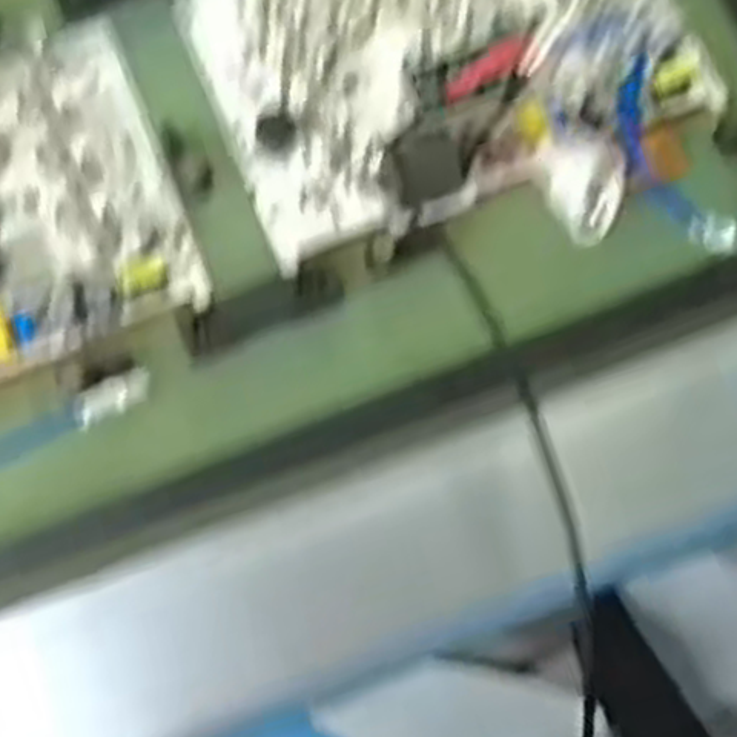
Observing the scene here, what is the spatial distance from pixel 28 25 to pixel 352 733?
27.2cm

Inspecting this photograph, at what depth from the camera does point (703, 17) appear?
0.360 meters

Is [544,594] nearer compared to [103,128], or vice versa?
[103,128]

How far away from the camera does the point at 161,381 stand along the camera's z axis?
0.321 meters

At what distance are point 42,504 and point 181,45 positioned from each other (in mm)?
138

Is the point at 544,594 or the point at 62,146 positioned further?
the point at 544,594

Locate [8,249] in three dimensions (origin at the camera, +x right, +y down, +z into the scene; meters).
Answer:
(-0.102, -0.033, 0.331)

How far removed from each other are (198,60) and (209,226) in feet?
0.170

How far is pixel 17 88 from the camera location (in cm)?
33.6

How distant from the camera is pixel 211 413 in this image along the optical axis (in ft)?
1.076

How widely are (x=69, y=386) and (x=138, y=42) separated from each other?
0.108m

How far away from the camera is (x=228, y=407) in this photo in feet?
1.079

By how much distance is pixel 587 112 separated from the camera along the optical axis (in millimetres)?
343

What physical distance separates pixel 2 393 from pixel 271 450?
0.250 ft

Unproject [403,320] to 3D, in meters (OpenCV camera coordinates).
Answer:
(0.009, -0.014, 0.332)

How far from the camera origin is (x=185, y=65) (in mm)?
346

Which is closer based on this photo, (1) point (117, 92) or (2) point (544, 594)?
(1) point (117, 92)

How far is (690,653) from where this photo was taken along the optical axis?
17.34 inches

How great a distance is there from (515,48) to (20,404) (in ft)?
0.580

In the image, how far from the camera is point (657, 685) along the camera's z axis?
0.405 metres

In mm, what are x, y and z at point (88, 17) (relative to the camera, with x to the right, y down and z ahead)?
(-83, -104, 344)
